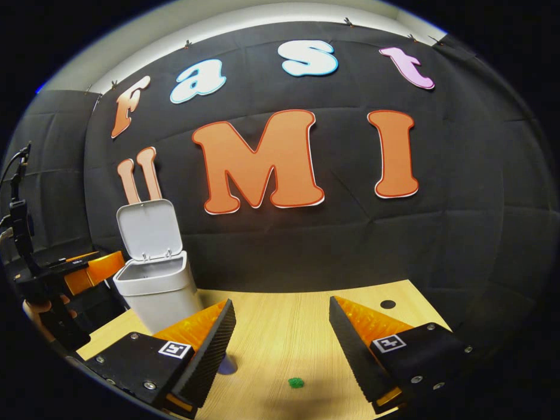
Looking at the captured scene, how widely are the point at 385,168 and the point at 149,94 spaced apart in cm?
91.7

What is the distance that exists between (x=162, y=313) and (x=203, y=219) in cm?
36.5

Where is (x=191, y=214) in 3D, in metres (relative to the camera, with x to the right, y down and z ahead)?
(-0.301, 0.017, 0.603)

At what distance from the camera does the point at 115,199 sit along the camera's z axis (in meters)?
0.61

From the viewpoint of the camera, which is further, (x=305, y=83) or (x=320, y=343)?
(x=305, y=83)

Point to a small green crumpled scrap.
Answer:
(296,383)

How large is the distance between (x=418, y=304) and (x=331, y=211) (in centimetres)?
47.9

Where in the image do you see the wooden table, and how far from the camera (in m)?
[285, 331], 0.461 m

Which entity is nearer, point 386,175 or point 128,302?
point 128,302

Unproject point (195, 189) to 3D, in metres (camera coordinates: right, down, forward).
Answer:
(-0.277, -0.077, 0.580)

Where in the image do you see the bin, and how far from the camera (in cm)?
(160,299), 35.1 cm

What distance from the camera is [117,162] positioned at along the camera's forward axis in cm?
56.1

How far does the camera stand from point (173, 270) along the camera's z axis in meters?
0.51

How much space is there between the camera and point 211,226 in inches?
23.88

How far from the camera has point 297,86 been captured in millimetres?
485

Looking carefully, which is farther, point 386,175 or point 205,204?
point 205,204

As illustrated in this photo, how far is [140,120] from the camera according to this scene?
1.695 feet

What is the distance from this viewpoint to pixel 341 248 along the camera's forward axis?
589 mm

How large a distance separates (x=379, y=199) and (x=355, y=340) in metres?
0.55

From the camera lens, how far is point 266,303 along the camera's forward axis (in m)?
0.63
